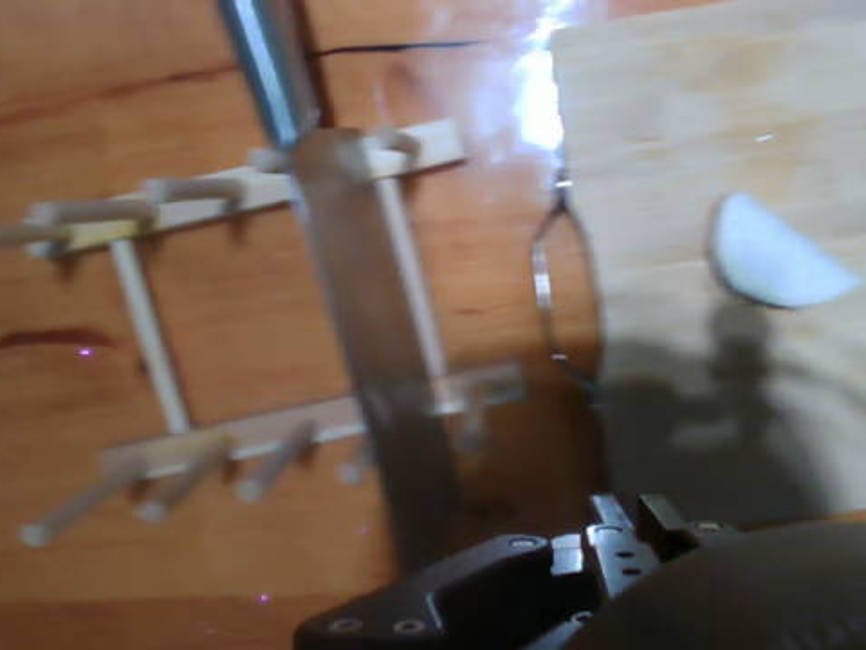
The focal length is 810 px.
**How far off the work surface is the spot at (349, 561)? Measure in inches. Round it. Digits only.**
0

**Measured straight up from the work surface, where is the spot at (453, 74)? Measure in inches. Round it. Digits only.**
0

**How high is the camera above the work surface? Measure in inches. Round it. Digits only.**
16

